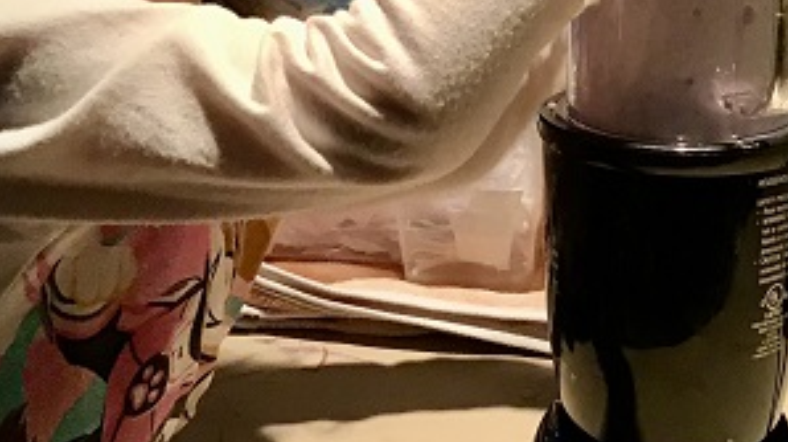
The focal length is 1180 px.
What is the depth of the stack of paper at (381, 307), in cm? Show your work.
Edges: (253, 289), (545, 325)
Physical span ≈ 17.3 cm
Apparent span = √((545 − 253)² + (325 − 289)²) = 294 px
Distance = focal length × physical span ÷ apparent span = 1180 × 17.3 ÷ 294 = 69.4 cm
